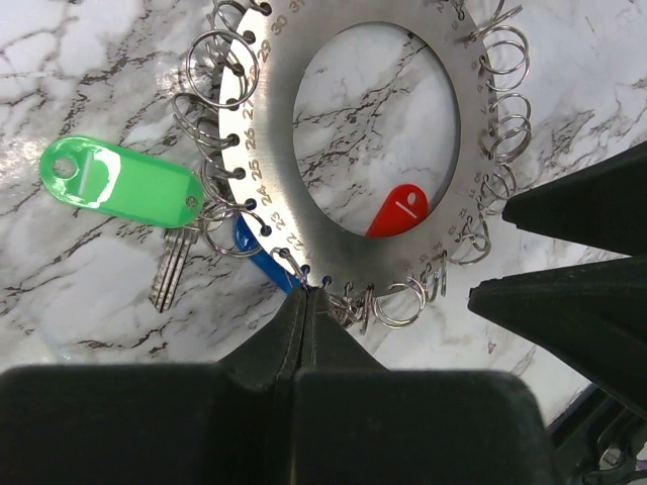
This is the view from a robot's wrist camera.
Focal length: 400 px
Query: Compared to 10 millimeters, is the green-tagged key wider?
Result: yep
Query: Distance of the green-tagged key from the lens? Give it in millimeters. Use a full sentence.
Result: The green-tagged key appears at a camera distance of 126 millimeters.
